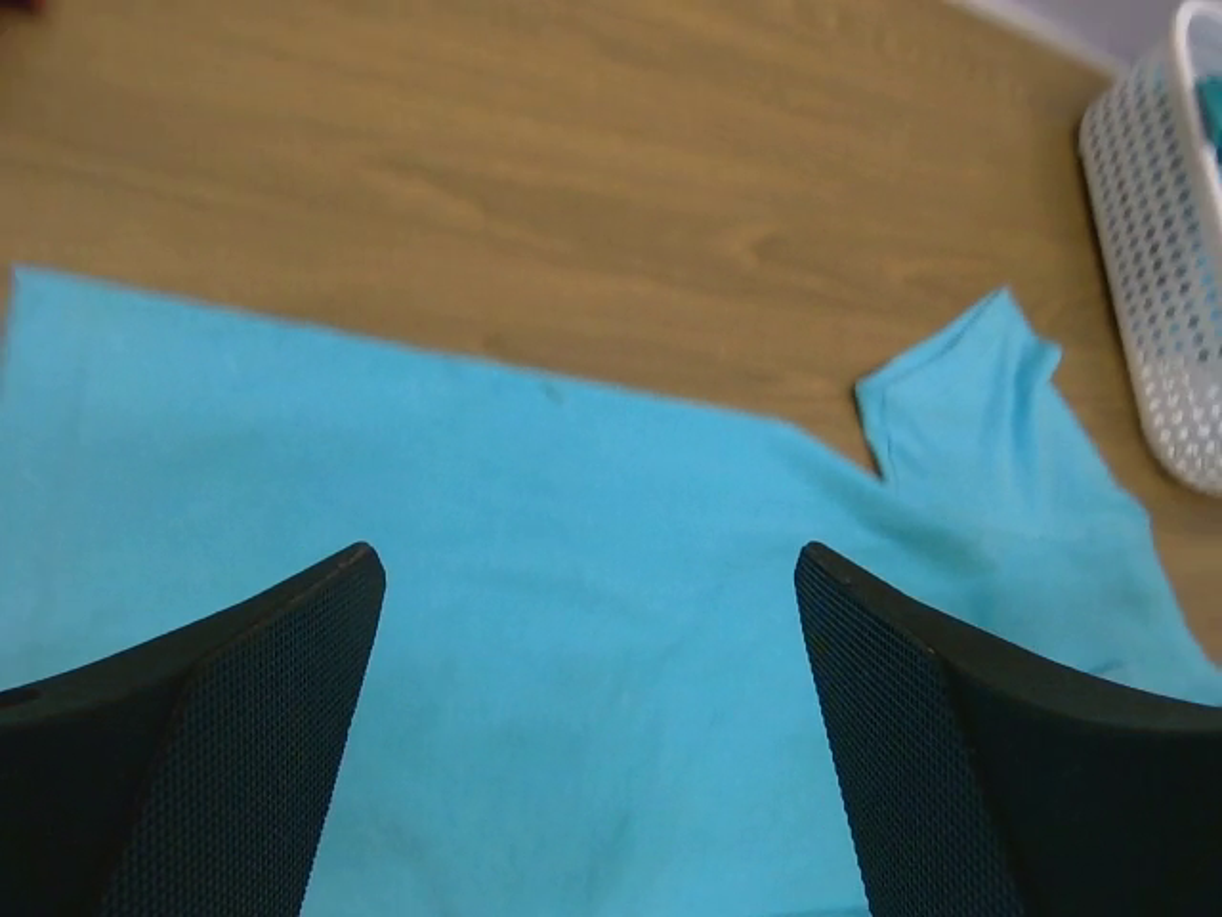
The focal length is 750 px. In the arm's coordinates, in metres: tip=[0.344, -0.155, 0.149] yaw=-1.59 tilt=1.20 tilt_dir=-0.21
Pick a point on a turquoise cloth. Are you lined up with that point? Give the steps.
Turquoise cloth: pixel (587, 730)
Going straight down, the gripper lands at: (427, 616)
Error right in the picture ≈ 0.064 m
Error up in the picture ≈ -0.040 m
Picture right, in the arm's axes = (cos(yaw), sin(yaw)) = (cos(-1.59), sin(-1.59)) = (-0.019, -1.000)
Picture up, in the arm's axes = (-sin(yaw), cos(yaw)) = (1.000, -0.019)
Move = error right · picture right + error up · picture up = 0.064 · (-0.019, -1.000) + (-0.040) · (1.000, -0.019) = (-0.041, -0.063) m
New position = tip + move = (0.344, -0.155) + (-0.041, -0.063) = (0.303, -0.218) m
Distance to move = √((-0.041)² + (-0.063)²) = 0.075 m
Lined up (within 0.02 m)? 0.075 ≥ 0.02, so no
